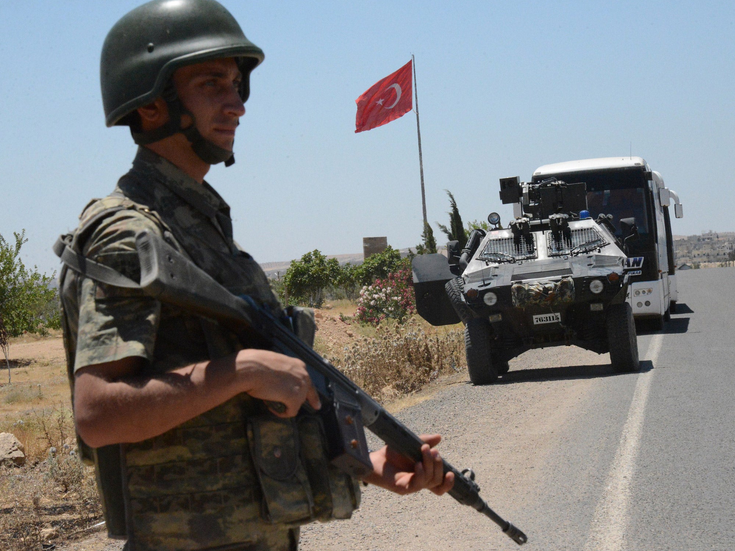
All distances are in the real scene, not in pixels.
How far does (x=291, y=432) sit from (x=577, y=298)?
8.62 metres

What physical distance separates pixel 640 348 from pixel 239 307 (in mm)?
12129

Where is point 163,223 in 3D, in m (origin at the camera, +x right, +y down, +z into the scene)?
(-0.43, -0.11, 1.78)

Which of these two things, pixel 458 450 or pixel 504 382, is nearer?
pixel 458 450

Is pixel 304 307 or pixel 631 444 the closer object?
pixel 304 307

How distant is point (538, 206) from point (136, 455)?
11236mm

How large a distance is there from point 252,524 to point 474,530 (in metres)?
3.26

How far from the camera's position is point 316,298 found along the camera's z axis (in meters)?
52.4

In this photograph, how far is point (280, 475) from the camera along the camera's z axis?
70.3 inches

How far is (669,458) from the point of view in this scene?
19.7 ft

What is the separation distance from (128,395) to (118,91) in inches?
32.3

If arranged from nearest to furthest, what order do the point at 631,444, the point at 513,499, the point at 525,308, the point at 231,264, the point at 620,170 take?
the point at 231,264, the point at 513,499, the point at 631,444, the point at 525,308, the point at 620,170

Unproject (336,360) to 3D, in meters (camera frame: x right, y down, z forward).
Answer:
(-0.52, 1.44, 14.31)

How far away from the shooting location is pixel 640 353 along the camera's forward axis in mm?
12423

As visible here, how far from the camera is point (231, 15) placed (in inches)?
83.1

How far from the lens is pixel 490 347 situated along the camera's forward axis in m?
10.7

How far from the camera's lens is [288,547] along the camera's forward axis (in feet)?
6.27

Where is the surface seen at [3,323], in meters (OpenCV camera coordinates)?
(-12.19, 1.60, 27.98)

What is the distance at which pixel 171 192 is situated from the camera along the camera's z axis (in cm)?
193

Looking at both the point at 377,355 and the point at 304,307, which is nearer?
the point at 304,307

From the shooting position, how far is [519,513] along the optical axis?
4.98 metres

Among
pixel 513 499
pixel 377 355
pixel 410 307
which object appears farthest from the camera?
pixel 410 307

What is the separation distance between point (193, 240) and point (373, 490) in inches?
168
